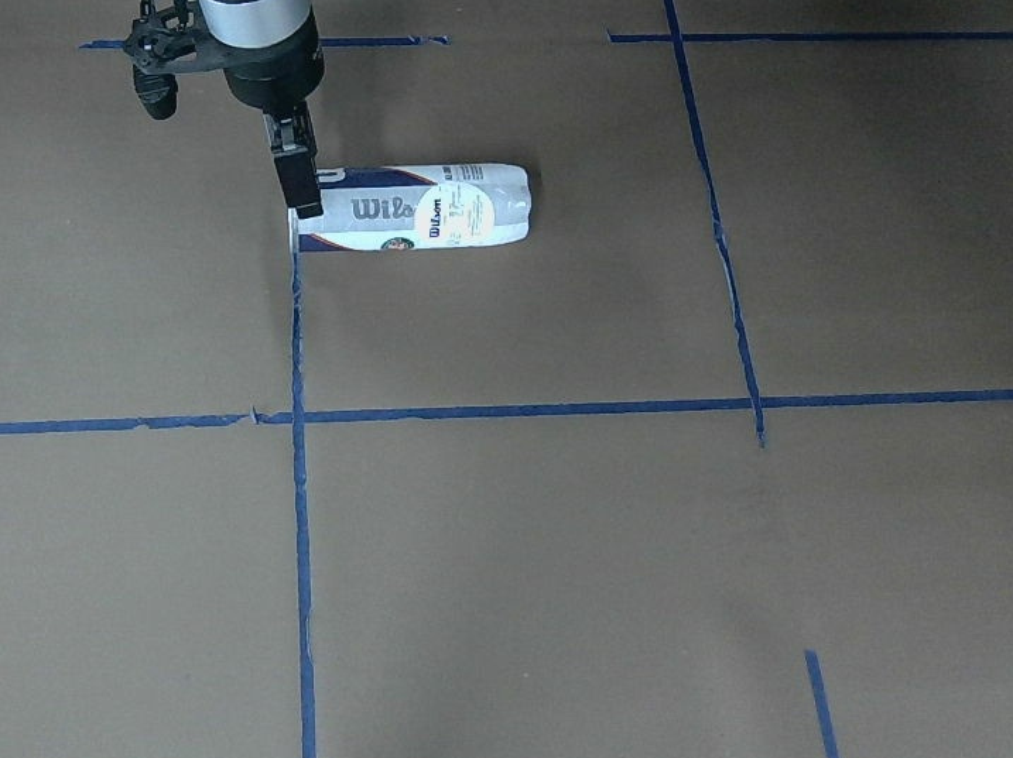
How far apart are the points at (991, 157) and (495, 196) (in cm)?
52.7
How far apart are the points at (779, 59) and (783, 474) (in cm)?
44.6
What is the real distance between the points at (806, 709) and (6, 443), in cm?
67.1
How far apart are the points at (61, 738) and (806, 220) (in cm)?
79.3
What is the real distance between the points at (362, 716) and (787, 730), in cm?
32.5
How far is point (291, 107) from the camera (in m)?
0.726
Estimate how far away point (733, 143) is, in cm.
97.0
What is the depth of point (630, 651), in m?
0.768
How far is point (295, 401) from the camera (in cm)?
84.0
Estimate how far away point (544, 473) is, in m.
0.823
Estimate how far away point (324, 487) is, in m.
0.812
